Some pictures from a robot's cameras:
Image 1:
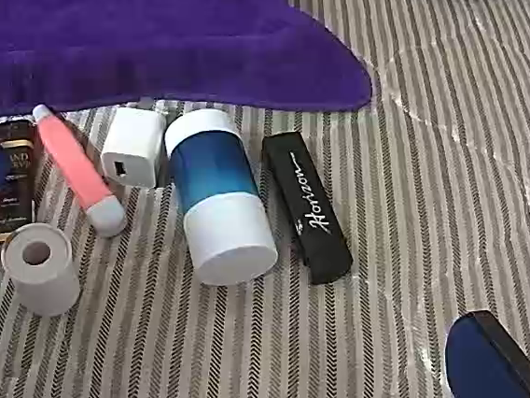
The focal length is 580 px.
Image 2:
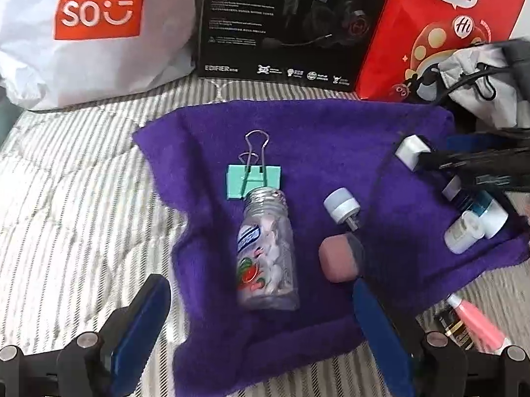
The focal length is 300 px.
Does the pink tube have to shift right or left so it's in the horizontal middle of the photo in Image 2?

Left

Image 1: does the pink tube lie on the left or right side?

Left

